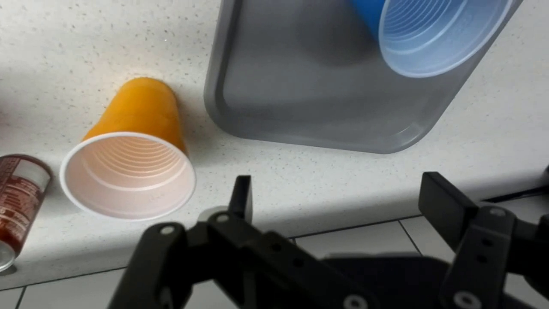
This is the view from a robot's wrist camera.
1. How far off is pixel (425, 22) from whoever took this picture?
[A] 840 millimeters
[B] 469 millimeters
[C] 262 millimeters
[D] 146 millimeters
C
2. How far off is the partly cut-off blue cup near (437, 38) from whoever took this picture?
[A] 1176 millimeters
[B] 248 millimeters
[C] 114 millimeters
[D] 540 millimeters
B
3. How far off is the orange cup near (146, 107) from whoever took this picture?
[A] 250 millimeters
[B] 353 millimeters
A
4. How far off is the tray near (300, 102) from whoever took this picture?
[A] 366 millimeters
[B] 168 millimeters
A
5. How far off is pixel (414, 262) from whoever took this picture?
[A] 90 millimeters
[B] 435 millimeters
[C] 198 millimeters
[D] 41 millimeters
A
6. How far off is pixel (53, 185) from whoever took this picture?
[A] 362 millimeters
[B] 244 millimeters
A
